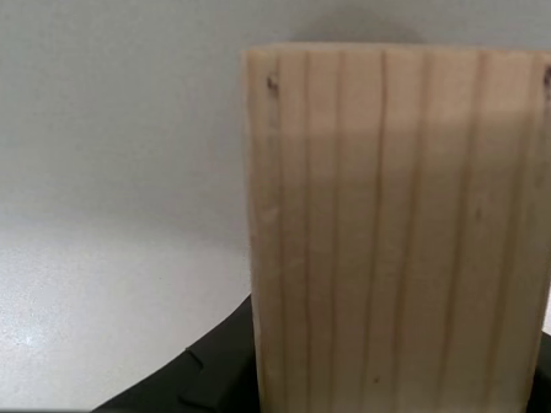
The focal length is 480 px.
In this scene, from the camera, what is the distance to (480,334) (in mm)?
61

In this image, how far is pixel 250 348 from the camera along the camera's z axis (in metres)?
0.07

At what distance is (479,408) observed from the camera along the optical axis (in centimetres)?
6.4

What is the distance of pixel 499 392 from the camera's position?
2.49 inches

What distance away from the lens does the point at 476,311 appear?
0.06m

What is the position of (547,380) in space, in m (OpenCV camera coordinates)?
(0.037, 0.024, 0.062)

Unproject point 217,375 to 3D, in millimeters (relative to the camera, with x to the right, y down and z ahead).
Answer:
(-8, 23, 66)

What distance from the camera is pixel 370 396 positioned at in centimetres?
6.6

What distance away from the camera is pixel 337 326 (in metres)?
0.06

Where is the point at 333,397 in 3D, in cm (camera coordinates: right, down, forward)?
(0.8, 2.7, 6.6)

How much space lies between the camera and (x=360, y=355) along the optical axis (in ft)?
0.21

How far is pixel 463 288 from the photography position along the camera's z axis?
0.06 meters
